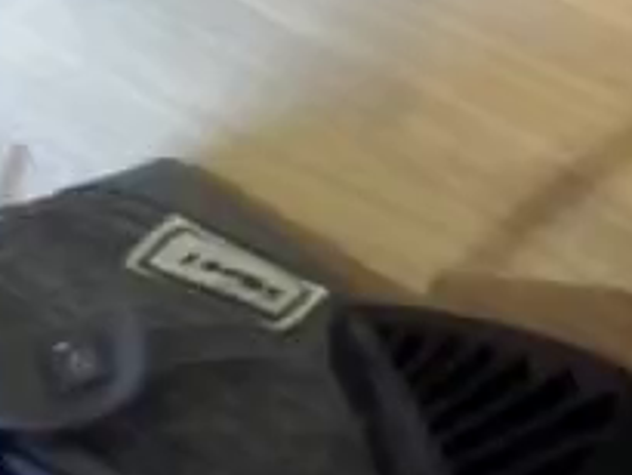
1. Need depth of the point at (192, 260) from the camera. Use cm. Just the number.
24.5
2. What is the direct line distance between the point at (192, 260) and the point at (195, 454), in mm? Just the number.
51
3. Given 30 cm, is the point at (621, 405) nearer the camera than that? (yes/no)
Yes
